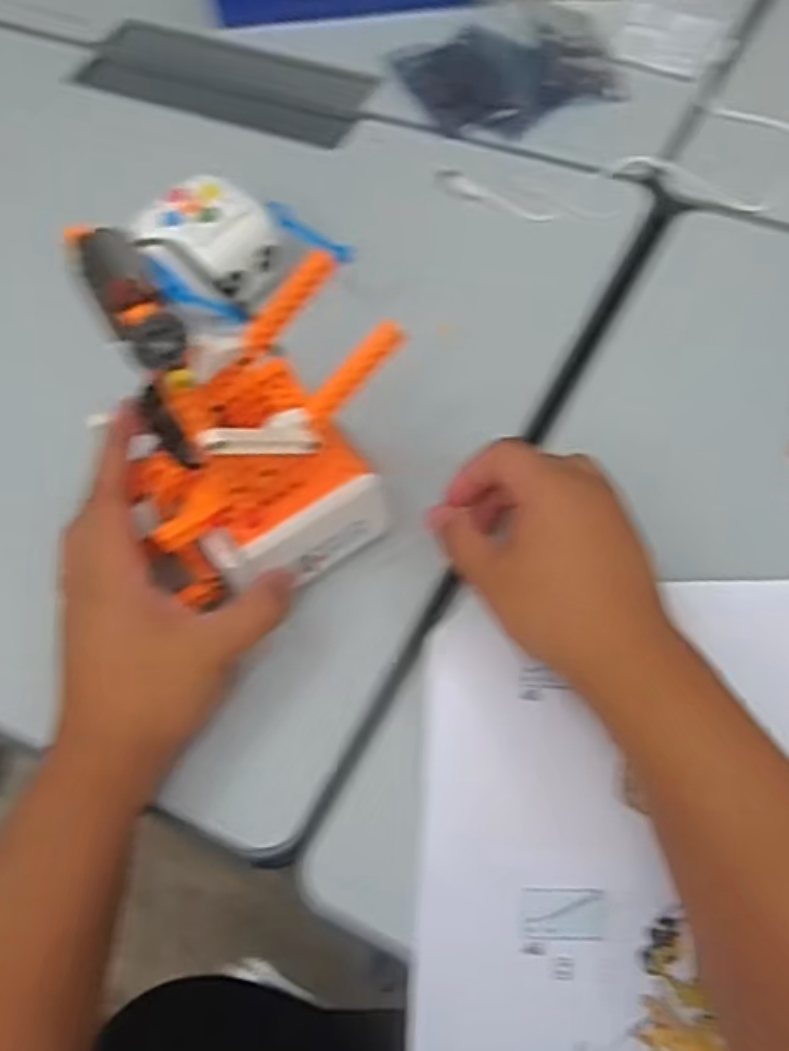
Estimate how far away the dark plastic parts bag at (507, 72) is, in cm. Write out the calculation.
Edge pixels: (418, 110), (598, 37)
True size ≈ 14.1 cm
Size in pixels = √((598 - 418)² + (110 - 37)²) = 194 px
Focal length ≈ 950 px
Depth = focal length · true size / size in pixels = 950 · 14.1 / 194 = 69.0 cm
